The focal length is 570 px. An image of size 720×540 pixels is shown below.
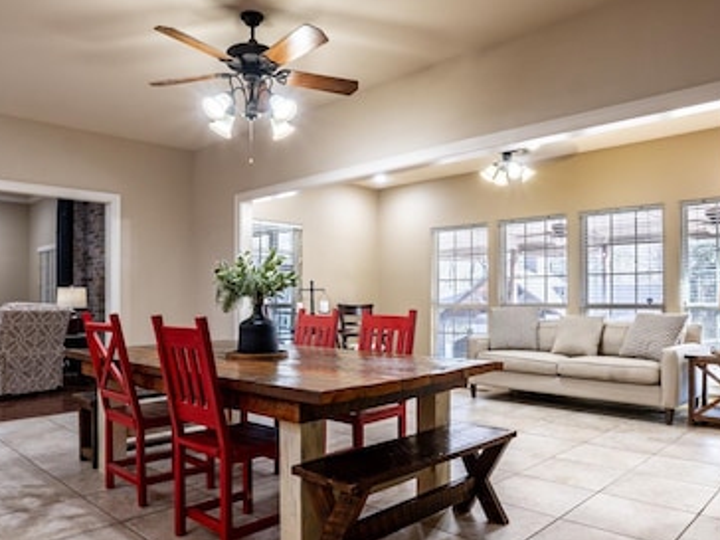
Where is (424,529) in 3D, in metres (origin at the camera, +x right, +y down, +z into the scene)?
(0.30, 1.20, 2.59)

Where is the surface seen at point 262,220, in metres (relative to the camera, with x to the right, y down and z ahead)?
(-1.25, -0.62, 7.43)

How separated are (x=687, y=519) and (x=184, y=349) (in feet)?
8.24

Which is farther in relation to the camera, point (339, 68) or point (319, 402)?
point (339, 68)

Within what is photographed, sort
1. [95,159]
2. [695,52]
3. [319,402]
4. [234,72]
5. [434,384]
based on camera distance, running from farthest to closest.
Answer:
[95,159] → [234,72] → [695,52] → [434,384] → [319,402]

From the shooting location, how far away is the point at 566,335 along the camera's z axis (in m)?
5.92

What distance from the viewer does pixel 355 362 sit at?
2.92 meters

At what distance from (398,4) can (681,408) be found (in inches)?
169

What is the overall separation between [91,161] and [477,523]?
5.03 metres

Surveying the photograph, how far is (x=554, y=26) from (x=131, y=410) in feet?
10.8

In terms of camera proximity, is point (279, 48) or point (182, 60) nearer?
point (279, 48)

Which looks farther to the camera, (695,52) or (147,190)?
(147,190)

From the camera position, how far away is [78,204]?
8883mm

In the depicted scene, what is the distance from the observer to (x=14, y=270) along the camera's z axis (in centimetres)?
998

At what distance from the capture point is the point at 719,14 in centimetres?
292

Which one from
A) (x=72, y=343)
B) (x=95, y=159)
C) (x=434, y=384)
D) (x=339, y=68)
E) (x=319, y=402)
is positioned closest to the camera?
(x=319, y=402)

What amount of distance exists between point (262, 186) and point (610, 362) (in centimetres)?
364

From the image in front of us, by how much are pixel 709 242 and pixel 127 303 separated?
588 centimetres

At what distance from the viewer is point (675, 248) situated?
5.80 metres

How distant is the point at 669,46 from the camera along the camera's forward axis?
3087mm

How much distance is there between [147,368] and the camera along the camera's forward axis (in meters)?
2.88

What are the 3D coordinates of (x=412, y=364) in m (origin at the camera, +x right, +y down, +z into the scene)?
(0.26, 0.47, 2.80)

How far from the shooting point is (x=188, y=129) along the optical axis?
227 inches
